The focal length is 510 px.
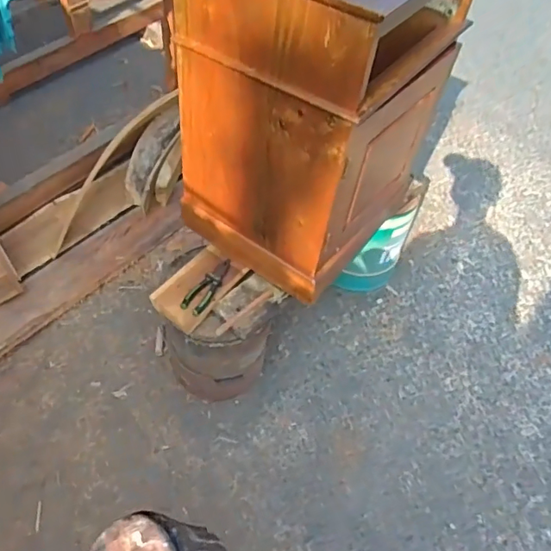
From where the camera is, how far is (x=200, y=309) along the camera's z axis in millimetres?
1203

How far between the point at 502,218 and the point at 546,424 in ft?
3.088

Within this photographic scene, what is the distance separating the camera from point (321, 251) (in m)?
1.121

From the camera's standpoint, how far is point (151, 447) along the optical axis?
143.6 centimetres

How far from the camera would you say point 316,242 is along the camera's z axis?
1103 mm

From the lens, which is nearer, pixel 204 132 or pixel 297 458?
pixel 204 132

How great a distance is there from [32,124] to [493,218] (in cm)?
209.4

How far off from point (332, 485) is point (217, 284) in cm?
64.5

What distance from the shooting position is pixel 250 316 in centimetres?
123.8

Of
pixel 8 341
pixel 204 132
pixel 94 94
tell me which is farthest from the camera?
pixel 94 94

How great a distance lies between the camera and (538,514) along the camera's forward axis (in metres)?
1.429

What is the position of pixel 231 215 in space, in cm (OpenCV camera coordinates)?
(-10.9, -14.8, 123.1)

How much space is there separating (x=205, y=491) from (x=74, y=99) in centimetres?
189.9

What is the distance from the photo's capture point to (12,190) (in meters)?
1.938

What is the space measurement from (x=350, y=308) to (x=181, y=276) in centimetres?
73.9

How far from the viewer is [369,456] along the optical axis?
4.838ft

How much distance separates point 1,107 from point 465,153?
7.470ft

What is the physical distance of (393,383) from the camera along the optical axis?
162.9 cm

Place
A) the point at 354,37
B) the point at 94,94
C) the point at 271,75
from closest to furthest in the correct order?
the point at 354,37 < the point at 271,75 < the point at 94,94

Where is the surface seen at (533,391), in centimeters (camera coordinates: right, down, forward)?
(79.0, 35.7, 166.4)

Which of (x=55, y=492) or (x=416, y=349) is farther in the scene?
(x=416, y=349)

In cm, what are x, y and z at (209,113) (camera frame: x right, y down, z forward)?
(-14.0, -34.1, 104.3)

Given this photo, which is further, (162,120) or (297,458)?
(162,120)
